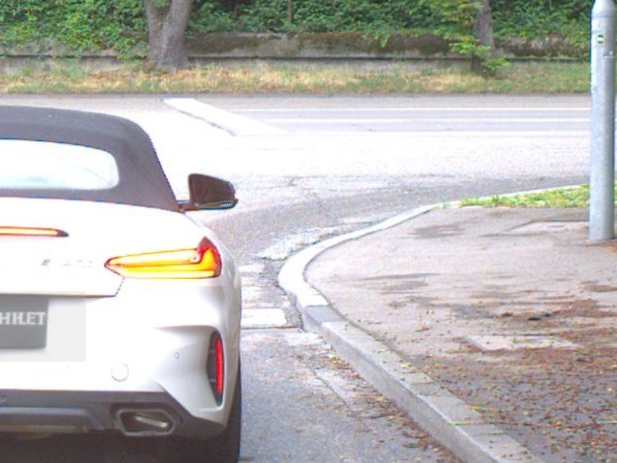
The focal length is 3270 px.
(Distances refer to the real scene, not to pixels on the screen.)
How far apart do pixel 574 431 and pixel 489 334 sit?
4.13m

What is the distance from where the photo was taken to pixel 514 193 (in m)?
27.5

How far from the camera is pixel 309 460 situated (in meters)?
12.6

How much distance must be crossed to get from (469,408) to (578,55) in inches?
1369

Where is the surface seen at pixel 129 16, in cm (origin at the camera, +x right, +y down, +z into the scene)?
(-259, -309, 4724)

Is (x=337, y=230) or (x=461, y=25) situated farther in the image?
(x=461, y=25)

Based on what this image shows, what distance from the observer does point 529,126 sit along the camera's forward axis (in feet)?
124

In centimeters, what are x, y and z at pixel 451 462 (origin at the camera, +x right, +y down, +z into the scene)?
(53, 85, 1224)

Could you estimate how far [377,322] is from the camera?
688 inches

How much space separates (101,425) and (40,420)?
8.2 inches

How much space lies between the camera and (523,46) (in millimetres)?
46513

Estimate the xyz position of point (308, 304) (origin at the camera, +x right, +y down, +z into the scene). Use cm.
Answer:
(0, 42, 1906)

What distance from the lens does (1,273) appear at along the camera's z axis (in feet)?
36.0

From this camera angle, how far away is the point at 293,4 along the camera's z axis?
4788 cm

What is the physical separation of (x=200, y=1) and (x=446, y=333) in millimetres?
30372

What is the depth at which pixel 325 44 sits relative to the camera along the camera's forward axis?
47.3 m

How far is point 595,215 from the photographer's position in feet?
79.1

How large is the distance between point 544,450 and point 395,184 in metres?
16.5

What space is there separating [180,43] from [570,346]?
102 ft
